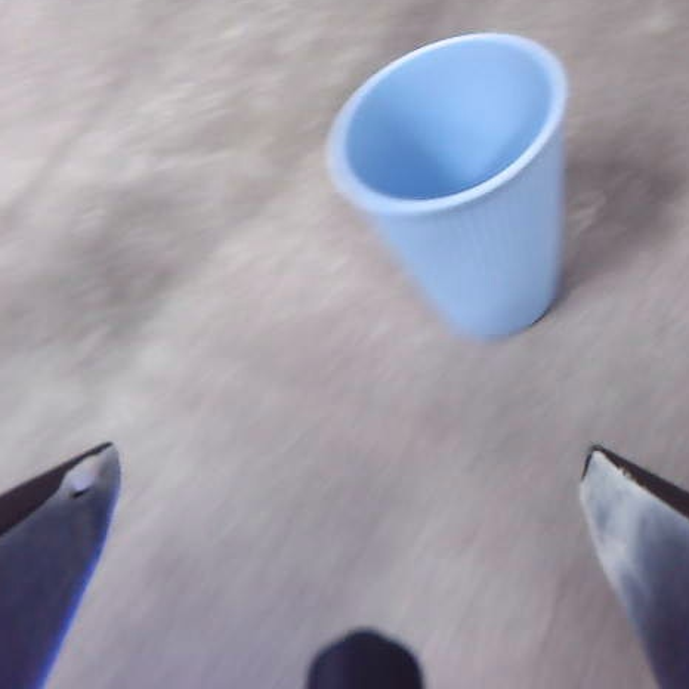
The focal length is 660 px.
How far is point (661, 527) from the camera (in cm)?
10.4
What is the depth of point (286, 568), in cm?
28.3
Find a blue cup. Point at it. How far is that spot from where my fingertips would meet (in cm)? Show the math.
Where the fingertips would meet: pixel (354, 460), depth: about 13.4 cm
Blue cup: pixel (447, 148), depth: about 28.5 cm
Forward = object depth - fingertip depth = 28.5 - 13.4 = 15.1 cm
Right of the fingertips: about 4.0 cm
Down from the fingertips: about -10.4 cm
Straight-line distance = sqrt(forward^2 + right^2 + down^2) = sqrt(15.1^2 + 4.0^2 + (-10.4)^2) = 18.8 cm
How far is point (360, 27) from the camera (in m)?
0.476
